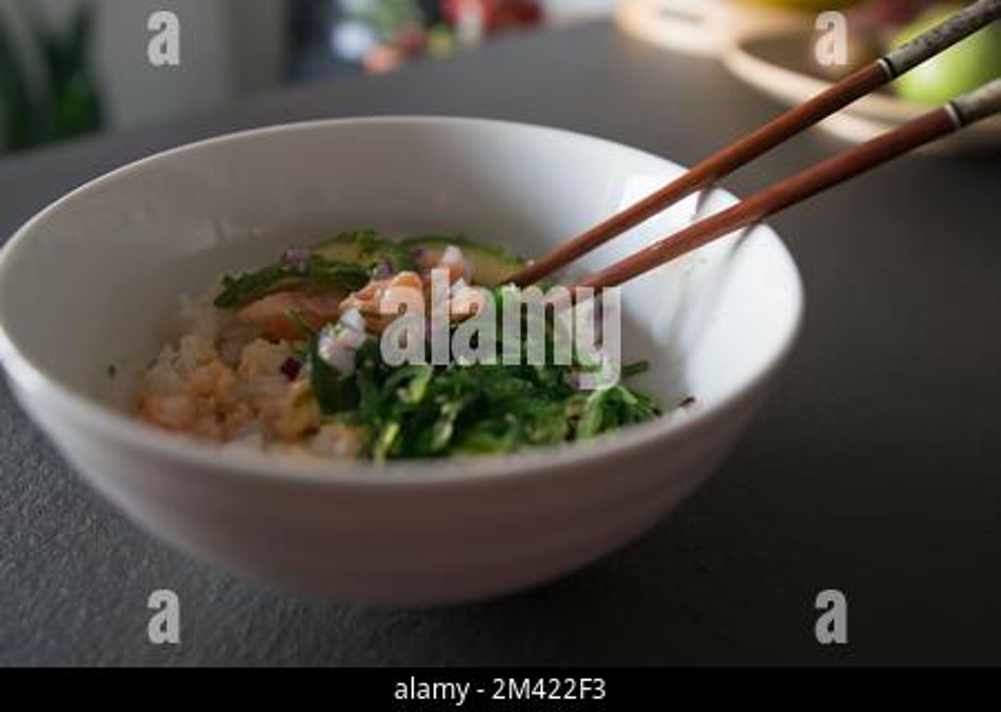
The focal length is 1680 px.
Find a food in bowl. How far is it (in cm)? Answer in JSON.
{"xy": [348, 377], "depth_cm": 42.2}
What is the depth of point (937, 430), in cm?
46.5
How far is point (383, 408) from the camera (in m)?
0.407
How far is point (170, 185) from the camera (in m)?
0.453
